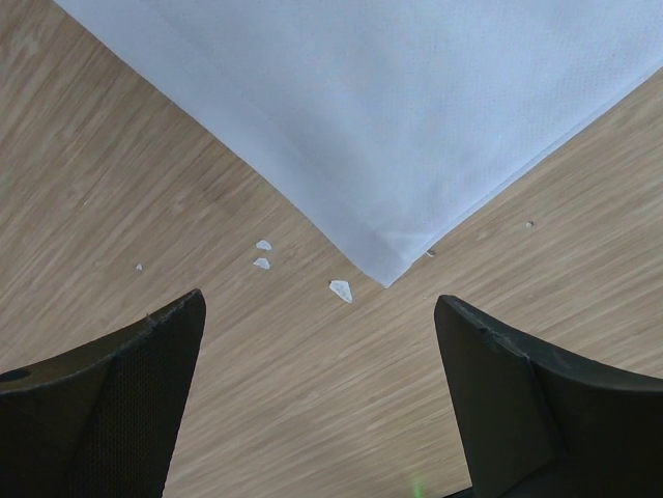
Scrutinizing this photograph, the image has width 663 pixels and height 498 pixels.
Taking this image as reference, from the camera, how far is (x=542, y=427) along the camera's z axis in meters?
0.08

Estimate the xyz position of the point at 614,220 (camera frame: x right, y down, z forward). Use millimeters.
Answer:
(127, -14, 180)

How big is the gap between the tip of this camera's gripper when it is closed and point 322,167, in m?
0.06

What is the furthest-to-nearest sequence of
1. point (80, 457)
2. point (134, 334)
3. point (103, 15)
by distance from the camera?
point (103, 15)
point (134, 334)
point (80, 457)

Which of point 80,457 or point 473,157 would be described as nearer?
point 80,457

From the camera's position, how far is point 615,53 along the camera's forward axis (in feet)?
0.46

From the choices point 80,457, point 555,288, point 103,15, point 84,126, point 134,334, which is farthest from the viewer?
point 555,288

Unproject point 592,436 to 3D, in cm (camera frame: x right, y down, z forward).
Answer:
(4.1, 2.9, 6.4)

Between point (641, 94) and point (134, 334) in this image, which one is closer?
point (134, 334)

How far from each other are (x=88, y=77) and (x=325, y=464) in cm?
28.0

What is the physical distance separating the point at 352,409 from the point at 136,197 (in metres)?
0.18

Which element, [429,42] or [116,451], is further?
[429,42]

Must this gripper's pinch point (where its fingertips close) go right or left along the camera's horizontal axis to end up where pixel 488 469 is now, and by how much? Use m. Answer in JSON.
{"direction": "right", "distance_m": 0.043}

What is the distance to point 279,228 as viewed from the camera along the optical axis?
0.599 feet

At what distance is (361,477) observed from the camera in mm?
308

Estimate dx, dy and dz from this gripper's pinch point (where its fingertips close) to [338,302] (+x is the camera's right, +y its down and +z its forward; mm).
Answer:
(6, 8, 58)

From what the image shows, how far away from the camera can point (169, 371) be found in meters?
0.11

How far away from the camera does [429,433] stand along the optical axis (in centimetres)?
27.5

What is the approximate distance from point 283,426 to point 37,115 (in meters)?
0.22

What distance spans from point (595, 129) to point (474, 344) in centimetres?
10.7

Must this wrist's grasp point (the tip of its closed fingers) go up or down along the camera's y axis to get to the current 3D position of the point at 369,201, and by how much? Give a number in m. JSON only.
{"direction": "up", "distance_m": 0.039}

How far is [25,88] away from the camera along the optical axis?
0.15 meters

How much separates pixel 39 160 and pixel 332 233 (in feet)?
0.41

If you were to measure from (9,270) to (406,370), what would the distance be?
0.21 metres

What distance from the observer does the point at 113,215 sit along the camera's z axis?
178mm

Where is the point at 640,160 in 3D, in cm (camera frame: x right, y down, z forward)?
(12.6, -3.7, 16.4)

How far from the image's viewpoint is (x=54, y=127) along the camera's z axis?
15.6 cm
